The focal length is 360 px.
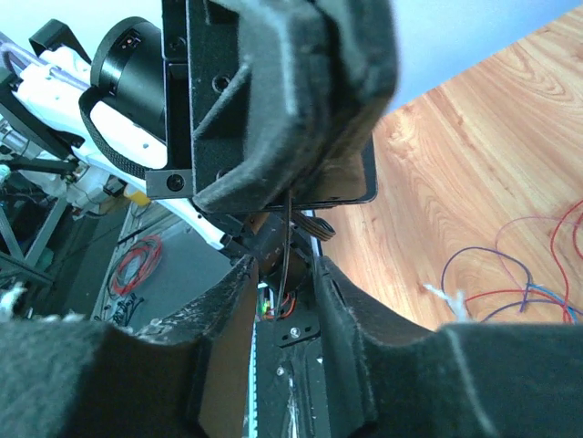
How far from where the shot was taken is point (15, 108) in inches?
12.23

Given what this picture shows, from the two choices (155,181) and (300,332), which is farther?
(300,332)

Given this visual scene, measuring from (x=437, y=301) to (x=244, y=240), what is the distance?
8.99 inches

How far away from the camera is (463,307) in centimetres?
37.3

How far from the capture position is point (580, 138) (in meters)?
0.409

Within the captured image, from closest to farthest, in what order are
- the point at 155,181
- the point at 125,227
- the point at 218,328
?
the point at 218,328, the point at 155,181, the point at 125,227

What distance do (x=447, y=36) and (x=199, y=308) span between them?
664 millimetres

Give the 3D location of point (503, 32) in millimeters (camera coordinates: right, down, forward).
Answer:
(359, -308, 587)

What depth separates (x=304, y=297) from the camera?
49.3cm

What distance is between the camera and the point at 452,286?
1.288 ft

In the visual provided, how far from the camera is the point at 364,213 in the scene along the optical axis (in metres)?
0.529

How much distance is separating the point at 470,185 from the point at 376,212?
128 millimetres

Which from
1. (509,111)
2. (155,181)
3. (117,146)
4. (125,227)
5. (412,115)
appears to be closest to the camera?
(155,181)

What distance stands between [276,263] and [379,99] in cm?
41.4

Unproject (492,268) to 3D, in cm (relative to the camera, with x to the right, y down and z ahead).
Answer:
(22.0, 5.6, 37.9)

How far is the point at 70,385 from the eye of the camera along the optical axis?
3.2cm

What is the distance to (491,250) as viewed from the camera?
1.270ft

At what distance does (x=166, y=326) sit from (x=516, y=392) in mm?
66

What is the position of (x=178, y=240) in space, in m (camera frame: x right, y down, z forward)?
(-0.245, 0.053, 0.790)

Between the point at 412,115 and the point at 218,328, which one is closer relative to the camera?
the point at 218,328

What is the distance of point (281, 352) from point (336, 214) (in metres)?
0.222

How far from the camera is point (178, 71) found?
0.410 ft

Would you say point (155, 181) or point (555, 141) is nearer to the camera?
point (155, 181)
